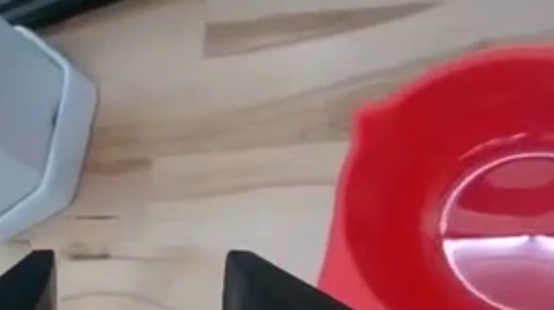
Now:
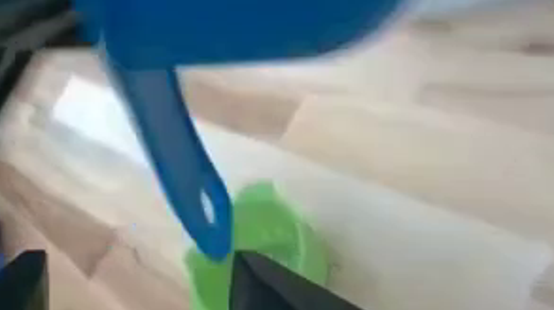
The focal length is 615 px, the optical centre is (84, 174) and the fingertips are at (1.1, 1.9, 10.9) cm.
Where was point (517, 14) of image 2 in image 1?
[60, 224]
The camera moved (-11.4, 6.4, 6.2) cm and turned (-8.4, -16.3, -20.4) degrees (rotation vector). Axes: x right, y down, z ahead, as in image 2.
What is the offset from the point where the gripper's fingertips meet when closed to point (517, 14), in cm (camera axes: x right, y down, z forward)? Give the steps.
In image 1: (60, 224)
Lens distortion: small
Without the rotation = (60, 224) rotated by (8.4, 16.3, 20.4) degrees = (234, 155)
Shift in x = 234 − 517 = -283 px
Pixels from centre = 234 − 84 = 150 px
Depth = (focal length × move right − pixels from centre × move ahead) / shift = (615 × (-11.4) − 150 × 6.2) / (-283) = (-7011 − 930) / (-283) = -7941 / (-283) = 28.1 cm
Right of the camera ≈ 20.1 cm
Down from the camera ≈ -7.4 cm
From the fingertips = (right, down, depth) − fingertips = (20.1, -7.4, 28.1) − (1.1, 1.9, 10.9) = (19.0, -9.3, 17.2) cm
Between the fingers? no
